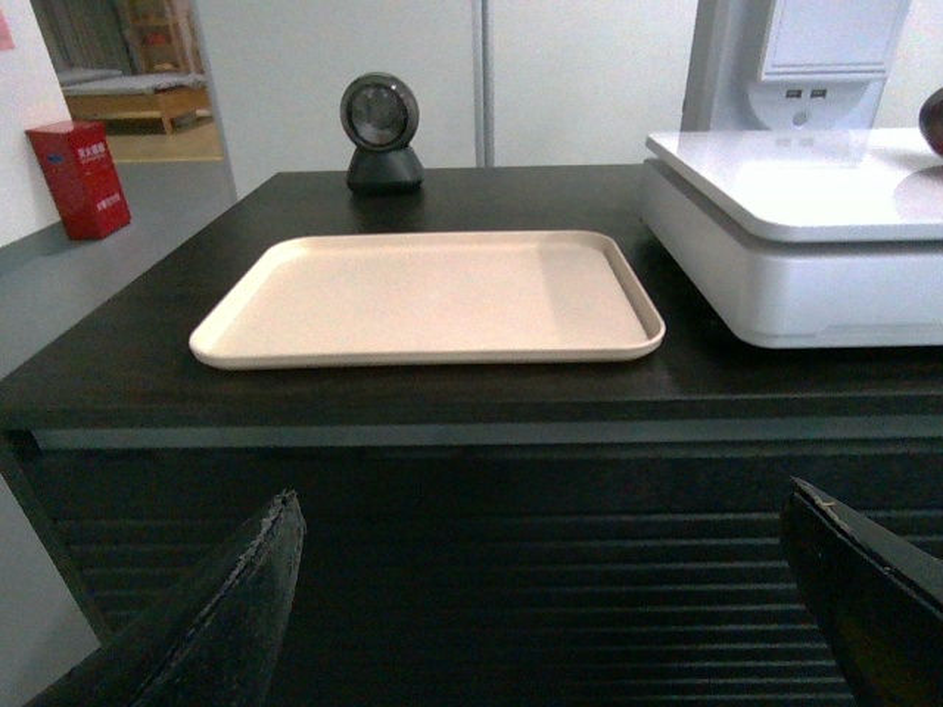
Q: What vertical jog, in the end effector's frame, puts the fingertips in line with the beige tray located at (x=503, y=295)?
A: down by 4.5 in
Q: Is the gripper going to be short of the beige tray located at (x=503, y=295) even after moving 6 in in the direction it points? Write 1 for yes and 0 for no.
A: 1
